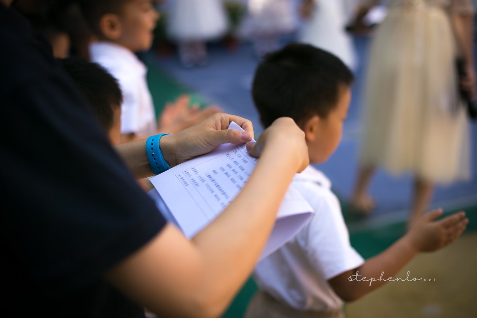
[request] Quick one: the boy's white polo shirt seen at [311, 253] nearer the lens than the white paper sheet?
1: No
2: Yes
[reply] 1
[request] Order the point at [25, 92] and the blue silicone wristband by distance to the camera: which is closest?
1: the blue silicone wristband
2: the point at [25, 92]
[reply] 2
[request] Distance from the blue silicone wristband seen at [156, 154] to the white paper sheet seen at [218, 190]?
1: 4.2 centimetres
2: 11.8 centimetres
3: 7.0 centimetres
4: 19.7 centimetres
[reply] 4
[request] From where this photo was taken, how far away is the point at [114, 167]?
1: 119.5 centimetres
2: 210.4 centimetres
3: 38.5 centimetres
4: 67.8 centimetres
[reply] 4
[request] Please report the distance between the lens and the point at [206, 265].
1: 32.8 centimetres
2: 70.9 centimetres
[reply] 2
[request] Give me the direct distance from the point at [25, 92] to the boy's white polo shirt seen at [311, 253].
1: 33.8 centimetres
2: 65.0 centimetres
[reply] 2
